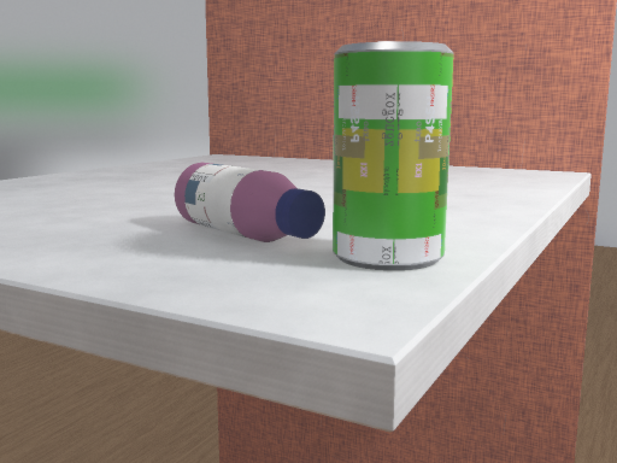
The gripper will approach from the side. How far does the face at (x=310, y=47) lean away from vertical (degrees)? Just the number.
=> 0
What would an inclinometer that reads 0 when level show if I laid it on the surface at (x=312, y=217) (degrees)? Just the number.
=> 90
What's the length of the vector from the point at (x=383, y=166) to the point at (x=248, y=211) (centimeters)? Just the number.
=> 10.3
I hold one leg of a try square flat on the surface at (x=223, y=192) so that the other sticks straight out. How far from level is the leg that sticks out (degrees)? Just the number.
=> 24
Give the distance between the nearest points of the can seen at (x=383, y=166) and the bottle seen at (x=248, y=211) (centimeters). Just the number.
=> 1.2
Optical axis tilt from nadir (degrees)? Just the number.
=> 78
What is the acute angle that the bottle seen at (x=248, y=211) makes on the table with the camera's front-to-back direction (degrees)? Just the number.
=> 41
